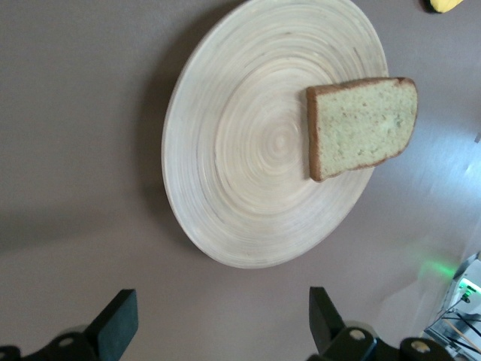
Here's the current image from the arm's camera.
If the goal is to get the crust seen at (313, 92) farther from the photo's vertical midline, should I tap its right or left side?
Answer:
left
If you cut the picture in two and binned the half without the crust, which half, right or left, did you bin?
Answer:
left
